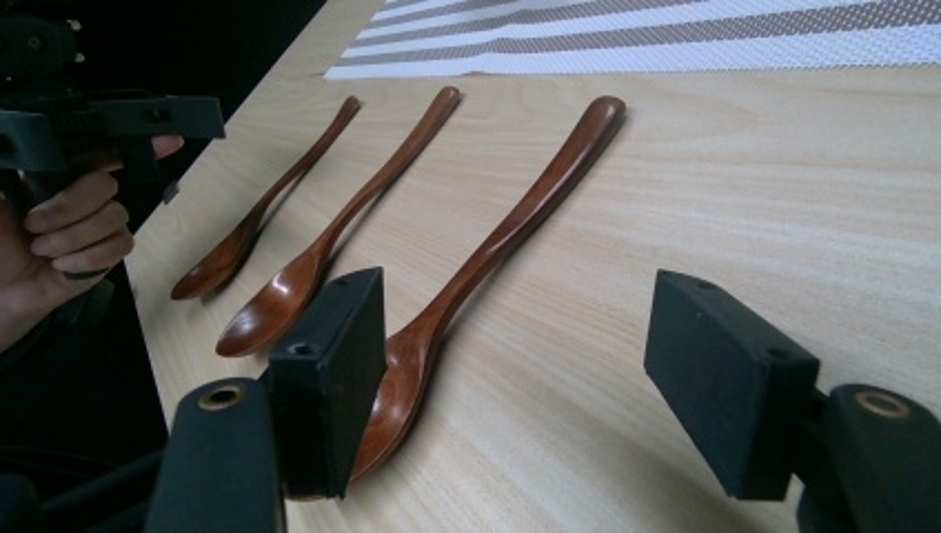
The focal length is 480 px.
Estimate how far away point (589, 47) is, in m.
0.220
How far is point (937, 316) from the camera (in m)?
0.098
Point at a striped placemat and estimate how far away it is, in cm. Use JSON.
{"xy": [429, 38], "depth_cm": 33.8}
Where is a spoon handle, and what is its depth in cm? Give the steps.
Pixel: (600, 125)
Opposite edges: (421, 341), (619, 101)
Apparent size = √((619 − 421)² + (341 − 101)²) = 311 px
Real size ≈ 11.4 cm
Distance from the camera = focal length × real size ÷ apparent size = 480 × 11.4 ÷ 311 = 17.6 cm
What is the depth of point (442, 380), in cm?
16.7
